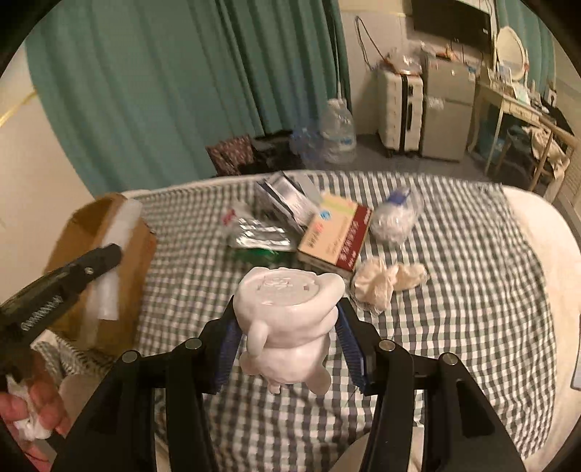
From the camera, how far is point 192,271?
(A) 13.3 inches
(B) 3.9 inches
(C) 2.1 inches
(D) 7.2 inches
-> A
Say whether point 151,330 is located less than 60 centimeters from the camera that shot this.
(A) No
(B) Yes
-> B
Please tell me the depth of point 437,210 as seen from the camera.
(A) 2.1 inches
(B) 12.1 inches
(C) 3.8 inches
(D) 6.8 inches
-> B
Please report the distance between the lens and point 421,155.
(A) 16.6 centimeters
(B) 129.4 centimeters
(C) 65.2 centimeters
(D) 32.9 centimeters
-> B
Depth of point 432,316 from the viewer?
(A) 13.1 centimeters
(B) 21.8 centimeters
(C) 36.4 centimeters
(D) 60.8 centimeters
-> B
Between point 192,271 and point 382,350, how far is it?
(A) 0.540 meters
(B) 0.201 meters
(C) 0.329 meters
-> C
